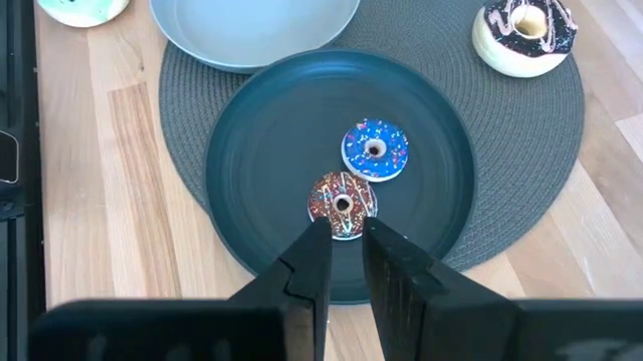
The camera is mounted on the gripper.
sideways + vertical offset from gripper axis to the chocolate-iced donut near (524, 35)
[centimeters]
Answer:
right 16.0 cm, then up 7.5 cm
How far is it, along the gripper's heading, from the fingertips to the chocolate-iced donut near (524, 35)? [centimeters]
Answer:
20.1 cm
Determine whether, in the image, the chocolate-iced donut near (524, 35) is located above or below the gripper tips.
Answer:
above
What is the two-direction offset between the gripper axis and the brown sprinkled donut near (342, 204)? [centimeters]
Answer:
right 0.4 cm, then down 4.1 cm
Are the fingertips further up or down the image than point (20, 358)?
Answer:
up
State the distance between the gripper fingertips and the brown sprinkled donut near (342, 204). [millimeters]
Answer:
123 mm
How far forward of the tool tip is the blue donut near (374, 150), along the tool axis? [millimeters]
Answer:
145 mm
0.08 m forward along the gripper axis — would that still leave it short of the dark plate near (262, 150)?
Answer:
yes
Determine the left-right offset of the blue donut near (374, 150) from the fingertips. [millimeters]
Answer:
right 29 mm
